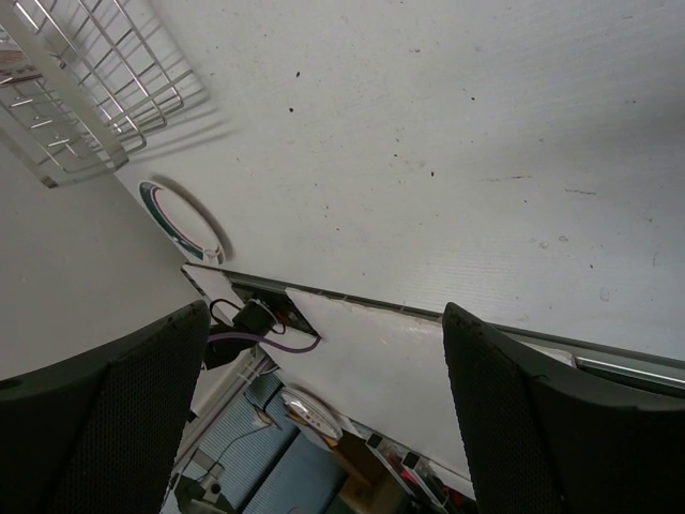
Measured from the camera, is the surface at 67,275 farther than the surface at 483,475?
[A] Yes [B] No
[A] Yes
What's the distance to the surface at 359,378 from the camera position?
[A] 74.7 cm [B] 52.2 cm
[A] 74.7 cm
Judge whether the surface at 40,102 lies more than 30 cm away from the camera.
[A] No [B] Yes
[B] Yes
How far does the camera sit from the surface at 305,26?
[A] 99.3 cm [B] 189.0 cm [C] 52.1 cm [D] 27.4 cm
[D] 27.4 cm
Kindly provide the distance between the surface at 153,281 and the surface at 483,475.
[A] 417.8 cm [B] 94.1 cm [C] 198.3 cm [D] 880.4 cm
[B] 94.1 cm
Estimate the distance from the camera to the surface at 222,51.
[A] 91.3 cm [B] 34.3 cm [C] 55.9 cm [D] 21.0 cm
[B] 34.3 cm
